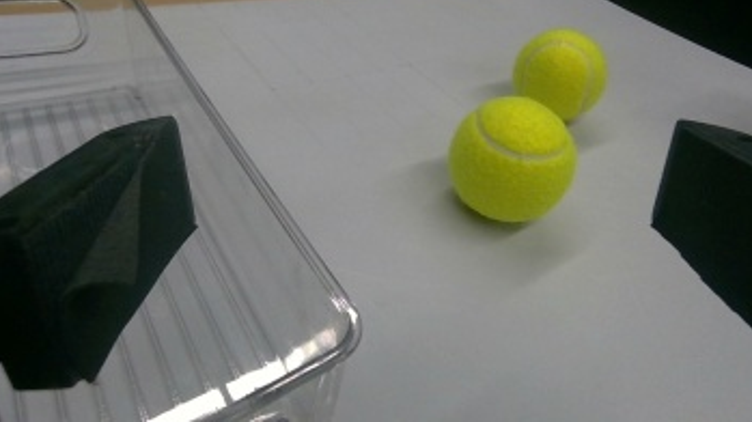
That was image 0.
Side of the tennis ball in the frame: right.
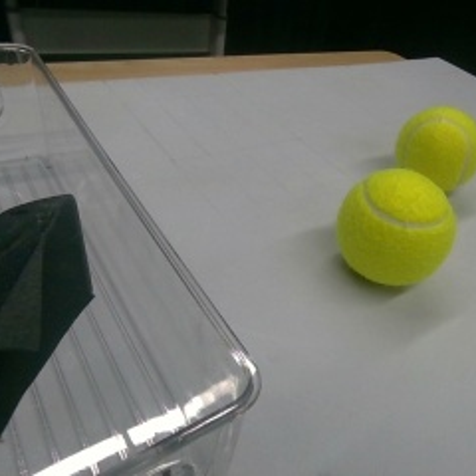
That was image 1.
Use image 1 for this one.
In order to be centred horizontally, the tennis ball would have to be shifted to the left.
